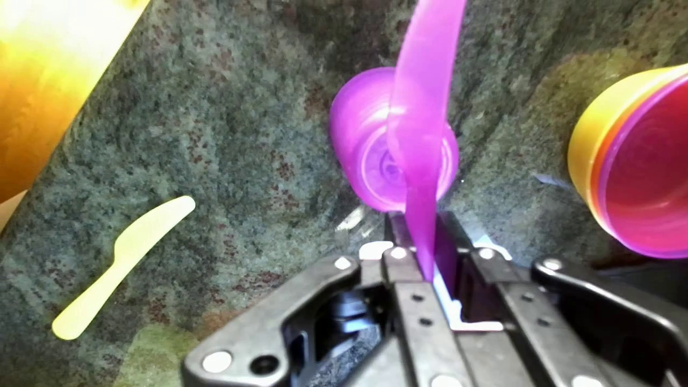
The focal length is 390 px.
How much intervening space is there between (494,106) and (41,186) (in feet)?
1.066

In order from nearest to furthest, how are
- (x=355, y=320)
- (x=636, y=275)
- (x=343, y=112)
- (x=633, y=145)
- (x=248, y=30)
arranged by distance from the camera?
(x=355, y=320) < (x=343, y=112) < (x=248, y=30) < (x=633, y=145) < (x=636, y=275)

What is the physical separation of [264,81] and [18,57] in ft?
4.251

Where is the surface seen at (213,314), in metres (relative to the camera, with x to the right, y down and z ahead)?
(-0.112, 0.101, 0.333)

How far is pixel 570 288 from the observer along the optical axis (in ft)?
0.362

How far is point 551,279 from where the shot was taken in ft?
0.374

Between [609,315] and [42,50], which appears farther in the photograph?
[42,50]

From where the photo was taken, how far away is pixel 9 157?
4.121ft

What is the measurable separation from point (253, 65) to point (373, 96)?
0.091 metres

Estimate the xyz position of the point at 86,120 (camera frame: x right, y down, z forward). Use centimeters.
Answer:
(-17.5, -5.0, 26.5)

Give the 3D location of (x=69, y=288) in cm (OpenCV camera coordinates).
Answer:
(-22.3, 7.5, 31.7)

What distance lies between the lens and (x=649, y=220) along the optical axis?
27.5cm

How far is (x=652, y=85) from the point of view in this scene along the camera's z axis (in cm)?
22.0

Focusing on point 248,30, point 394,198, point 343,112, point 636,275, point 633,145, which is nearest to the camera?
point 394,198

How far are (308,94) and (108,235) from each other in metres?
0.186

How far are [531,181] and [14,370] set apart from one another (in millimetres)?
466

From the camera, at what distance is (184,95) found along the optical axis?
0.260m

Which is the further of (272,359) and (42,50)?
(42,50)

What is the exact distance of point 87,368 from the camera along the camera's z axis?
1.155 ft

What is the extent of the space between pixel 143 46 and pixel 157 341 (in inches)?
9.56

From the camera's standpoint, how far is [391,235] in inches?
5.96

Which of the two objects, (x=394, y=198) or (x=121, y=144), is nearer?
(x=394, y=198)

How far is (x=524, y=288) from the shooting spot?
0.102 metres
